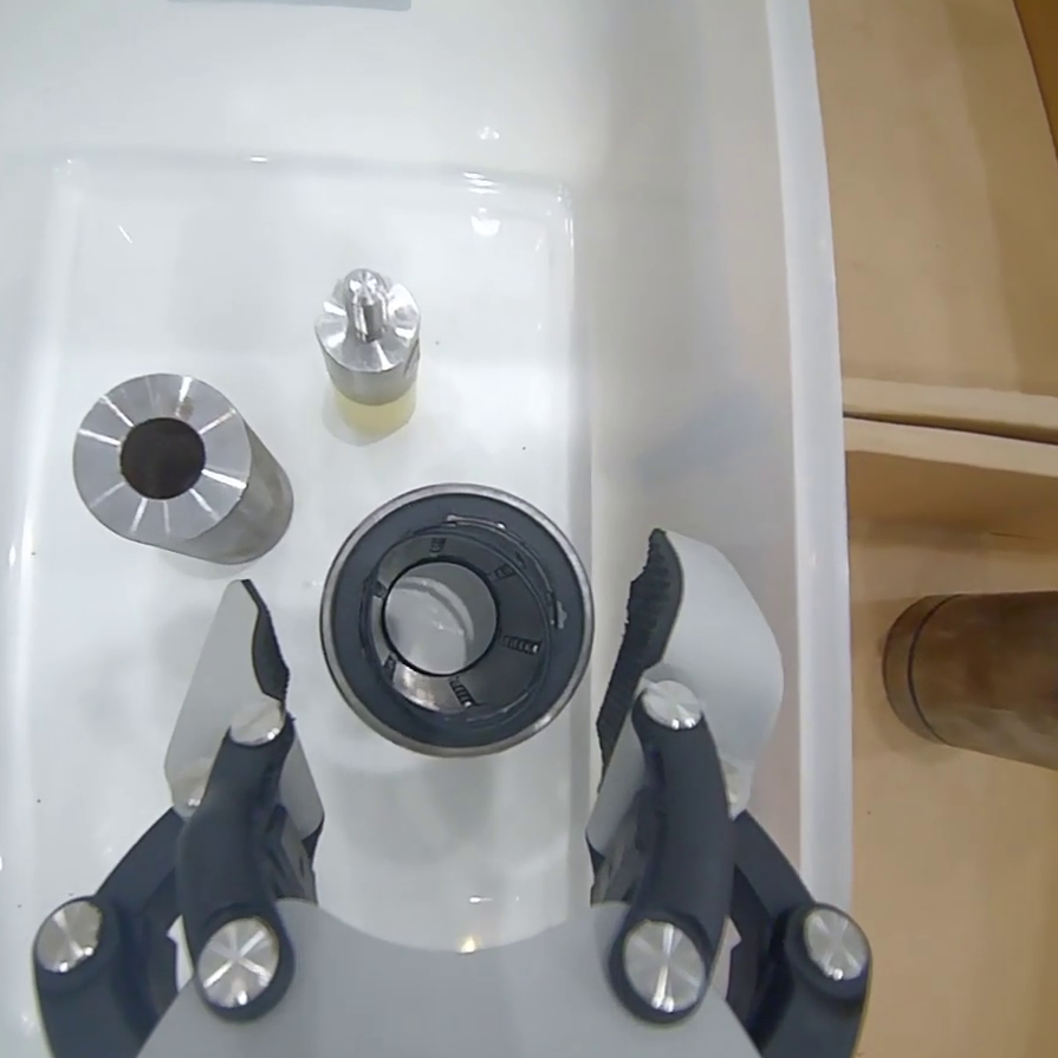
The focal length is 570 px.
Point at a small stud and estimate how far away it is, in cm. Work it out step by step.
Location: (365, 339)
Opposite edges: (315, 334), (418, 338)
Size in the image = √((418 - 315)² + (338 - 334)²) = 103 px
Physical size ≈ 2.4 cm
Depth = focal length × physical size / size in the image = 570 × 2.4 / 103 = 13.3 cm
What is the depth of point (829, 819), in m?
0.08
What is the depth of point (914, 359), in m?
0.20
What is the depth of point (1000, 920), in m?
0.19
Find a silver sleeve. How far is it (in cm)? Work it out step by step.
Location: (180, 472)
Opposite edges: (163, 548), (208, 384)
Size in the image = √((208 - 163)² + (548 - 384)²) = 170 px
Physical size ≈ 3.7 cm
Depth = focal length × physical size / size in the image = 570 × 3.7 / 170 = 12.4 cm
